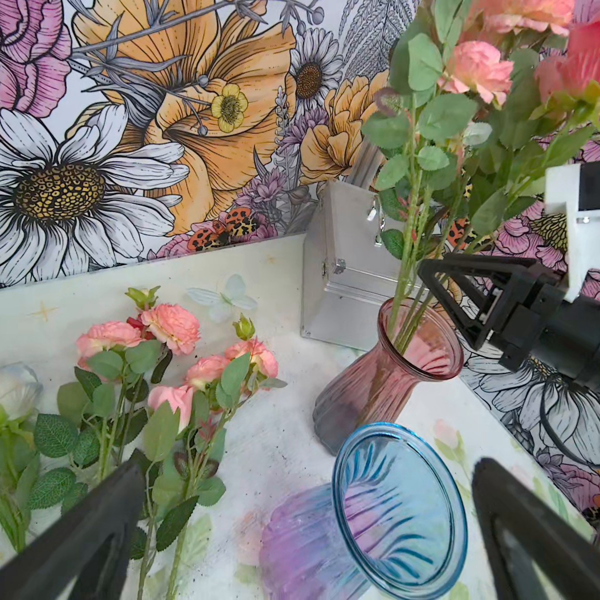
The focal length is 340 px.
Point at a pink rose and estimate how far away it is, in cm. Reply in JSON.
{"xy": [170, 321], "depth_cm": 42.7}
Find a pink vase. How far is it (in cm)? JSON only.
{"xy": [367, 394], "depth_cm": 40.1}
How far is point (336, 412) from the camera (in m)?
0.442
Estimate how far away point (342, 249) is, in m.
0.509
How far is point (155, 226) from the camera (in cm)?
57.1
